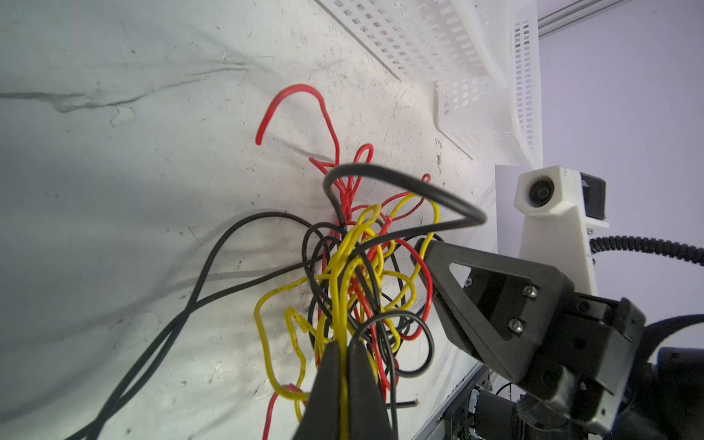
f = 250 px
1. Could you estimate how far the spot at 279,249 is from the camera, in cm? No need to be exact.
17cm
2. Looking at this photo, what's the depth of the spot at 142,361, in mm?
116mm
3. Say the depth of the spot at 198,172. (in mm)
137mm
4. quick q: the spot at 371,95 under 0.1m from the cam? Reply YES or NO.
NO
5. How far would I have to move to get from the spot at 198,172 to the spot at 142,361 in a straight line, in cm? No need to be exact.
9cm
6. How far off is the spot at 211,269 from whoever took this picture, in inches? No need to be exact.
5in
